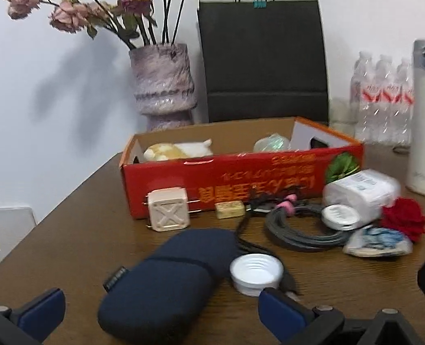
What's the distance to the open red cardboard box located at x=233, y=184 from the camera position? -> 36.2 centimeters
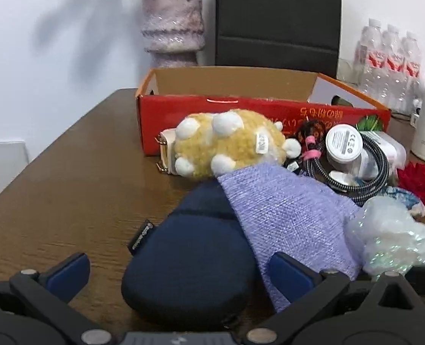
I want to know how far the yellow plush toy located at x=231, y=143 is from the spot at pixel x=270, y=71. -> 37.0 centimeters
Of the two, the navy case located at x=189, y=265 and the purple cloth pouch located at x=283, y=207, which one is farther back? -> the purple cloth pouch
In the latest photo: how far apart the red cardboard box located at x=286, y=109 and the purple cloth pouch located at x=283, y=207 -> 17.2 centimeters
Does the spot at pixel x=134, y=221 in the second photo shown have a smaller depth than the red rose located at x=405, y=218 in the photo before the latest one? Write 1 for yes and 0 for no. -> 1
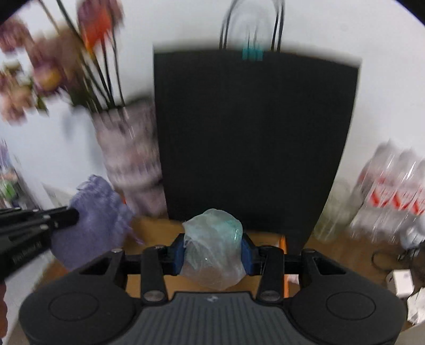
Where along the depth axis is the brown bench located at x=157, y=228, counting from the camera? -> 31.6 centimeters
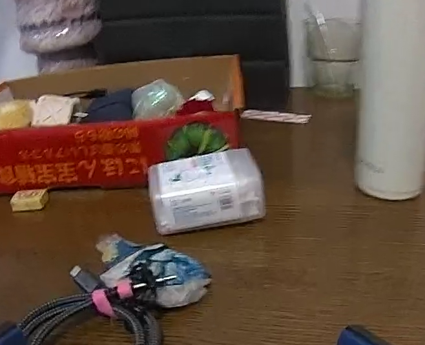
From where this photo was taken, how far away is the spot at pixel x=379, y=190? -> 38.8 centimeters
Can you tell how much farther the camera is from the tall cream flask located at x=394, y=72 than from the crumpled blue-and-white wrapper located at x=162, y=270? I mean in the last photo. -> 4.6 centimeters
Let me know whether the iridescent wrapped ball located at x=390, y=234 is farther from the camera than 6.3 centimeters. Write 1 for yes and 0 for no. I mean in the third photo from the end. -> 1
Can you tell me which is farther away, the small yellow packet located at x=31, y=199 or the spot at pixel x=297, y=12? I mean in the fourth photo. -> the spot at pixel x=297, y=12
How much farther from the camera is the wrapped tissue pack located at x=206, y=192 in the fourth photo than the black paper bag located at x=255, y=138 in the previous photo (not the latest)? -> 11.8 centimeters
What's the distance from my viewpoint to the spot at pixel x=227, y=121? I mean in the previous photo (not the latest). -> 22.9 centimeters
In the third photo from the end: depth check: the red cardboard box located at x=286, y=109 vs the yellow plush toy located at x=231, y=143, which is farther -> the red cardboard box
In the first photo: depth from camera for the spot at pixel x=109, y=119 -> 73.3 centimeters
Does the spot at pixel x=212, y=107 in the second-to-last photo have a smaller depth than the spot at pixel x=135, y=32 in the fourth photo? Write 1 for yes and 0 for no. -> 1
